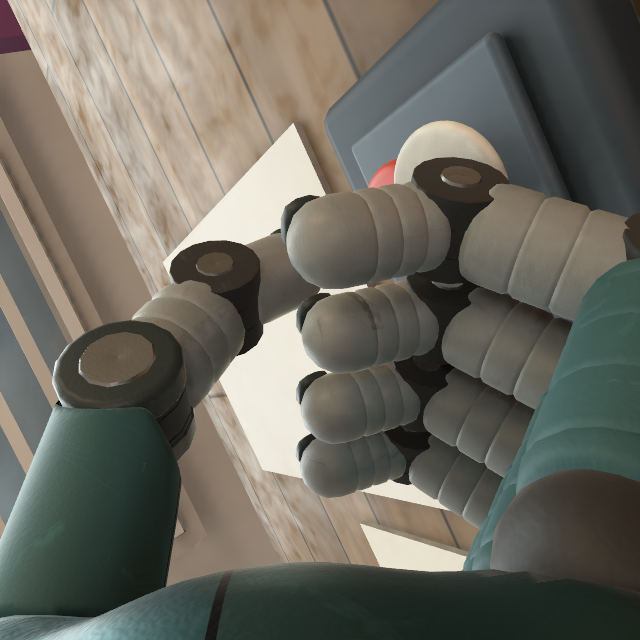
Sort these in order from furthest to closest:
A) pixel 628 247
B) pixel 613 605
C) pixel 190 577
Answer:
pixel 190 577 > pixel 628 247 > pixel 613 605

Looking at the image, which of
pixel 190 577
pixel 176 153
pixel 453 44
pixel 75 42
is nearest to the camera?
pixel 453 44

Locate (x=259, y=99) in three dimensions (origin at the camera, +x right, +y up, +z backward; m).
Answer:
(-0.032, 0.117, -0.289)

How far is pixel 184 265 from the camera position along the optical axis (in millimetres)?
123

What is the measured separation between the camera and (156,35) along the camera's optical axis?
13.75 inches

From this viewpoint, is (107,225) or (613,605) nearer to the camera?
(613,605)

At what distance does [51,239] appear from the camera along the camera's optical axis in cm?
110.1

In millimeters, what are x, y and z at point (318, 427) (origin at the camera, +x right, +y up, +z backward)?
(0, -23, -116)

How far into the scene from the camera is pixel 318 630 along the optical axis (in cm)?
3.4

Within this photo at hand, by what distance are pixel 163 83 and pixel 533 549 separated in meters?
0.390

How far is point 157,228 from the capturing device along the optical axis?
1.623ft

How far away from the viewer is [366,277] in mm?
86

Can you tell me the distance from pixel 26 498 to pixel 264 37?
0.247m

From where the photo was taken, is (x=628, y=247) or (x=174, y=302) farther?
(x=174, y=302)

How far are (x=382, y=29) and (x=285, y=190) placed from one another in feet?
0.352

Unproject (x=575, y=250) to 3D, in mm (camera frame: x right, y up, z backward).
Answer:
(37, 10, -79)

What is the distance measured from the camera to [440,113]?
0.526ft

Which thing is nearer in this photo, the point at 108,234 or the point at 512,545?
the point at 512,545

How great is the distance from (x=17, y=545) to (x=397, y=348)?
68 mm

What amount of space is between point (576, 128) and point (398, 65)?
6.3 cm

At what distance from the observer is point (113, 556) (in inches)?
2.91

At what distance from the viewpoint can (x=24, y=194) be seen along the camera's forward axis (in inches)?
42.90

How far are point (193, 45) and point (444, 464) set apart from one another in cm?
29.1
